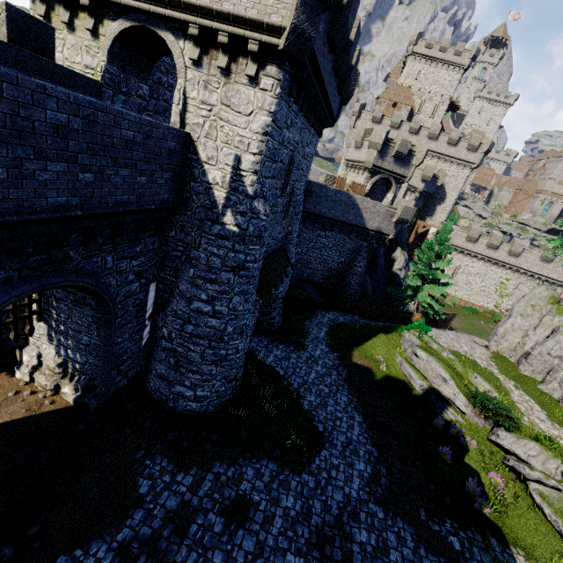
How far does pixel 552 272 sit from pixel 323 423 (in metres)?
45.2

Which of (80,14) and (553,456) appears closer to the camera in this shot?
(80,14)

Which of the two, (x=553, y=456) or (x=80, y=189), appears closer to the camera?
(x=80, y=189)

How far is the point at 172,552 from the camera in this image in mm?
8203

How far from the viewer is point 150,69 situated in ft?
37.9

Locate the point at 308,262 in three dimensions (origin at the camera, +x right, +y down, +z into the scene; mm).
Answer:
(2690, -1896, 28219)

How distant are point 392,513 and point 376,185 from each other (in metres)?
32.3

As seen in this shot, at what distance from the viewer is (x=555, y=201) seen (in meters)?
70.0

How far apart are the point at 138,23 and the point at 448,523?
21.4 meters

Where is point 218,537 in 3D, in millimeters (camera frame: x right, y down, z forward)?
(-1976, 8028, 8844)

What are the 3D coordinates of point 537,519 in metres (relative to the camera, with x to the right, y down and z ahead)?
(10.78, 10.01, 11.84)

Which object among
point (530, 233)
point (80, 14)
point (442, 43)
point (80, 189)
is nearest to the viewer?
point (80, 189)

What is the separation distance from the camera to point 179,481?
9930mm

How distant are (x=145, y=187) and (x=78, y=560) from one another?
10529 mm

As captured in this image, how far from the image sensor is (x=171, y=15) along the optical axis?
857 cm

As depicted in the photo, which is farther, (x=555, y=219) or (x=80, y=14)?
(x=555, y=219)

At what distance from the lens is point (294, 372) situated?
17062 millimetres

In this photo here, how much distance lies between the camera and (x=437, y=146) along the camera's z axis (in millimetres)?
43875

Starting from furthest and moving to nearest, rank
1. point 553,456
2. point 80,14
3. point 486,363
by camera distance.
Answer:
point 486,363 → point 553,456 → point 80,14

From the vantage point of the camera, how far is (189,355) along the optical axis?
464 inches

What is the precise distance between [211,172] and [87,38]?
20.4 ft

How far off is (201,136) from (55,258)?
19.7 feet

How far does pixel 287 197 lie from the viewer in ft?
49.2
